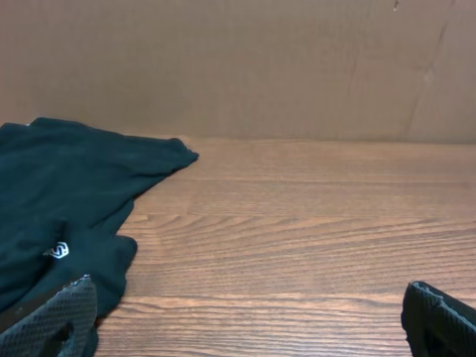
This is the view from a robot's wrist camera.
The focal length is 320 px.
How far in front of the tool tip does the white printed logo sit along the gripper's pointing direction, ignoring sideways offset? Tell me briefly.
=> Around 0.172 metres forward.
The white printed logo sideways from the fingers: how far? Tell me briefly.
=> 0.185 metres to the left, more or less.
How far is the black garment at pixel (40, 189) from the end effector fingertips? Tell me briefly.
=> About 0.394 metres straight-line.
